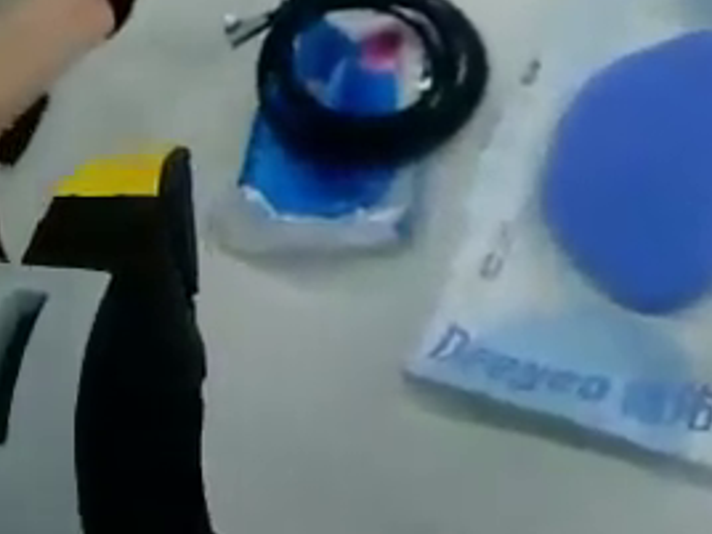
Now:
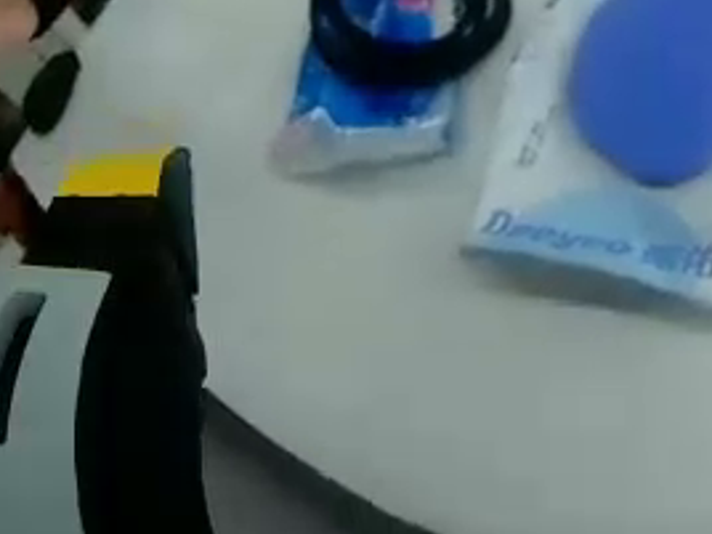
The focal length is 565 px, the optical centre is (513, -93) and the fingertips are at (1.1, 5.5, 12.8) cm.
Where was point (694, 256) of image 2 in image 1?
[686, 399]
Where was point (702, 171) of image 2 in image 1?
[703, 295]
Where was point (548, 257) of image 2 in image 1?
[506, 400]
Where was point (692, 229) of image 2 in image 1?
[686, 366]
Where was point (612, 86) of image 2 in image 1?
[598, 183]
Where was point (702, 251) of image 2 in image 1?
[697, 392]
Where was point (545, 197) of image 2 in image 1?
[510, 318]
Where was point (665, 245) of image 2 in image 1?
[652, 382]
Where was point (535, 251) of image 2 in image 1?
[490, 390]
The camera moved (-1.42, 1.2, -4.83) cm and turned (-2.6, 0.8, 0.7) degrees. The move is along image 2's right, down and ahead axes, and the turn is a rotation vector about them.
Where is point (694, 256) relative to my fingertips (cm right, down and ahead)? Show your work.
Same point in image 1: (686, 399)
Lens distortion: too large to triangulate
Depth: about 15.9 cm
Right of the camera: about 6.2 cm
Down from the camera: about 11.9 cm
Offset = (right, down, depth) - fingertips = (6.2, 11.9, 15.9) - (1.1, 5.5, 12.8) = (5.1, 6.4, 3.1) cm
Between the fingers? no
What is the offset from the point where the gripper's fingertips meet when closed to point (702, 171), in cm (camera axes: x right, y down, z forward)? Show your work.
Same point in image 1: (703, 295)
Lens distortion: too large to triangulate
Depth: about 18.9 cm
Right of the camera: about 7.2 cm
Down from the camera: about 10.0 cm
Offset = (right, down, depth) - fingertips = (7.2, 10.0, 18.9) - (1.1, 5.5, 12.8) = (6.1, 4.5, 6.1) cm
Between the fingers? no
